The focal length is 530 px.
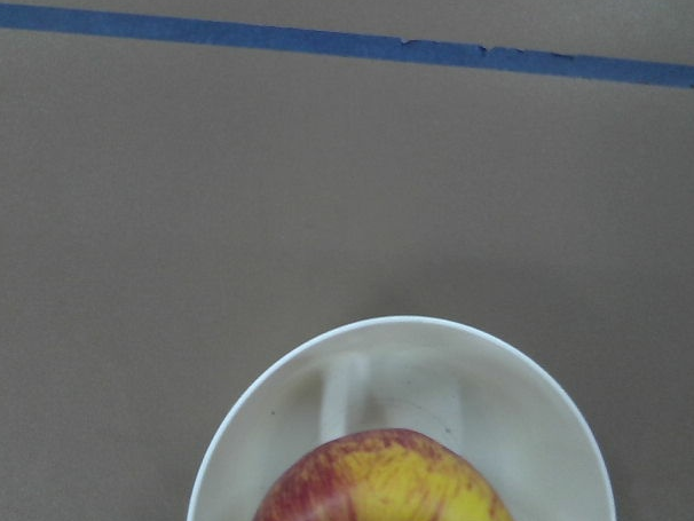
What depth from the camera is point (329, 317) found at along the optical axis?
0.640 feet

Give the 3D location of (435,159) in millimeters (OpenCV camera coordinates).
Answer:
(34, -38, 203)

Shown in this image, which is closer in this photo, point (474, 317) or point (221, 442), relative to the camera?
point (221, 442)

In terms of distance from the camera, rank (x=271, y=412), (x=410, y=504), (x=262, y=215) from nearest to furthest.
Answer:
(x=410, y=504)
(x=271, y=412)
(x=262, y=215)

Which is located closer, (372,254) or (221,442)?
(221,442)

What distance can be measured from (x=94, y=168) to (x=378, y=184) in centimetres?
10.5

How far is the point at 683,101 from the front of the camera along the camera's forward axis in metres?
0.212

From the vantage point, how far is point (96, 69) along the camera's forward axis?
0.651 feet

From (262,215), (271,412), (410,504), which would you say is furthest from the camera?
(262,215)

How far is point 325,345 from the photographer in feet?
0.507

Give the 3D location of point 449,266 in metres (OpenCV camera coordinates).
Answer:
(0.038, 0.002, 0.199)

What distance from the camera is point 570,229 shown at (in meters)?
0.204

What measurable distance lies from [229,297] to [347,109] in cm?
8.3

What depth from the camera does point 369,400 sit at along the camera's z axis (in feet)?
0.602

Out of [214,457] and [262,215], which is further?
[262,215]

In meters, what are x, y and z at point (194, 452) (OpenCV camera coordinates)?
(-0.054, 0.068, 0.188)

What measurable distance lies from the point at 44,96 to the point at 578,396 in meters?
0.227

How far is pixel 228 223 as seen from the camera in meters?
0.196

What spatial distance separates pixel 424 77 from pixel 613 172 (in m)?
0.082

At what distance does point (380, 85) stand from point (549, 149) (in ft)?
0.227

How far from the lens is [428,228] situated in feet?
0.657

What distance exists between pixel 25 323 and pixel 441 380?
5.83 inches

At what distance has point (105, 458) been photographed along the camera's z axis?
0.186 metres
